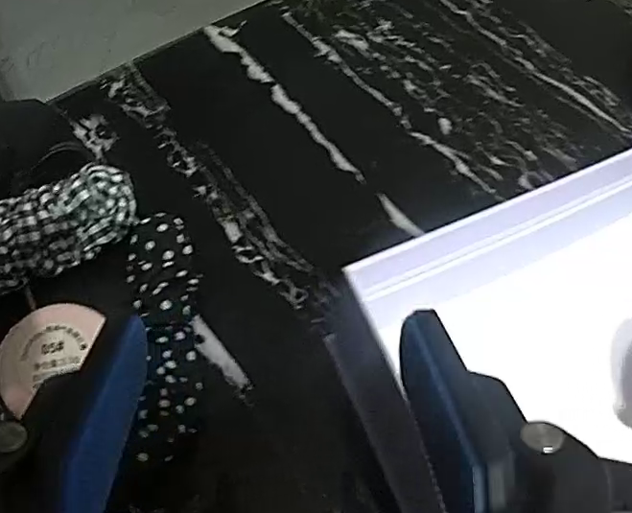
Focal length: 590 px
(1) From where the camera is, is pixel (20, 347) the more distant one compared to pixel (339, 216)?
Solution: No
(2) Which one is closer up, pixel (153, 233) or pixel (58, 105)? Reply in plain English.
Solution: Depth-wise, of pixel (153, 233) and pixel (58, 105), the nearer is pixel (153, 233).
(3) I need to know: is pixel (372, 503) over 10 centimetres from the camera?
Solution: Yes
